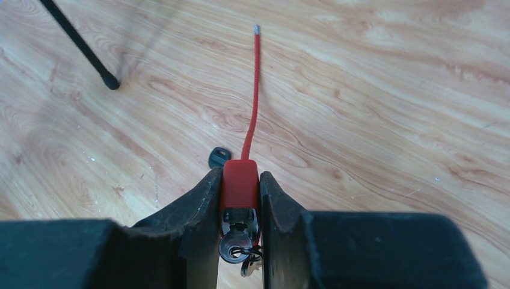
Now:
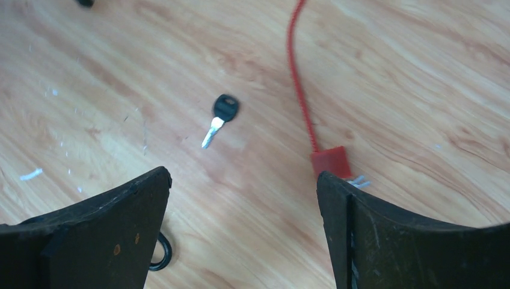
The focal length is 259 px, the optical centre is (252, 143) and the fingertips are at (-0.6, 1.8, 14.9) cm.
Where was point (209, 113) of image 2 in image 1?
[206, 165]
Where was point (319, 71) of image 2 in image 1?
[301, 116]
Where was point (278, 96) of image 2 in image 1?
[265, 143]
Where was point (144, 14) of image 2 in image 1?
[155, 87]
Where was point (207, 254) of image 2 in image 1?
out of view
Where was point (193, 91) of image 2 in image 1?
[192, 147]
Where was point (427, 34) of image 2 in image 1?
[405, 63]
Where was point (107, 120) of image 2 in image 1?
[129, 178]
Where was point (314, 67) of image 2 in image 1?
[296, 112]
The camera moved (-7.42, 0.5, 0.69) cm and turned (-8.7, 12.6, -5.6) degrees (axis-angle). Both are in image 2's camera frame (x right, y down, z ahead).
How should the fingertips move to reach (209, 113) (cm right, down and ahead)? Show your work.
Match in image 1: (206, 165)
Lens distortion: small
Without the rotation = (206, 165) rotated by (8.7, -12.6, 5.6) degrees = (144, 118)
Parallax in x = 144 − 209 = -65 px
Pixels from centre = 144 − 252 = -108 px
Depth = (focal length × move right − pixels from centre × move ahead) ÷ parallax = (259 × (-7.42) − (-108) × 0.69) ÷ (-65) = (-1921.78 − (-74.52)) ÷ (-65) = -1847.26 ÷ (-65) = 28.4 cm
Right of the camera = (x − centre x) × depth ÷ focal length = (209 − 252) × 28.4 ÷ 259 = -4.7 cm
Down from the camera = (y − centre y) × depth ÷ focal length = (113 − 143) × 28.4 ÷ 259 = -3.3 cm
From the fingertips = (right, down, depth) − fingertips = (-4.7, -3.3, 28.4) − (-0.6, 1.8, 14.9) = (-4.1, -5.1, 13.5) cm
Between the fingers? no
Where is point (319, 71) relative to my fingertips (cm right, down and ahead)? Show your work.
Match in image 1: (301, 116)
Lens distortion: small
Without the rotation = (301, 116) rotated by (8.7, -12.6, 5.6) degrees = (248, 78)
Parallax in x = 248 − 319 = -71 px
Pixels from centre = 248 − 252 = -4 px
Depth = (focal length × move right − pixels from centre × move ahead) ÷ parallax = (259 × (-7.42) − (-4) × 0.69) ÷ (-71) = (-1921.78 − (-2.76)) ÷ (-71) = -1919.02 ÷ (-71) = 27.0 cm
Right of the camera = (x − centre x) × depth ÷ focal length = (319 − 252) × 27.0 ÷ 259 = 7.0 cm
Down from the camera = (y − centre y) × depth ÷ focal length = (71 − 143) × 27.0 ÷ 259 = -7.5 cm
From the fingertips = (right, down, depth) − fingertips = (7.0, -7.5, 27.0) − (-0.6, 1.8, 14.9) = (7.6, -9.3, 12.1) cm
Between the fingers? no
